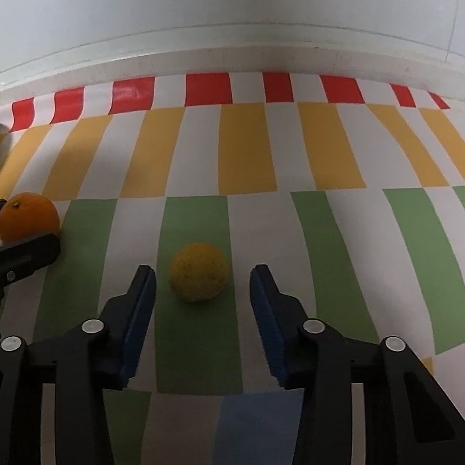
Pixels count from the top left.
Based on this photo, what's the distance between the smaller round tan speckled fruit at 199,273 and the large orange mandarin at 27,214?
The actual distance between the smaller round tan speckled fruit at 199,273 and the large orange mandarin at 27,214 is close to 104mm.
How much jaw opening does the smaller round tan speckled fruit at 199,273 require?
The physical width of the smaller round tan speckled fruit at 199,273 comes out to 26mm.
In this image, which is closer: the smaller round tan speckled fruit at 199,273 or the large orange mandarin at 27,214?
In the depth comparison of the smaller round tan speckled fruit at 199,273 and the large orange mandarin at 27,214, the closer one is the smaller round tan speckled fruit.
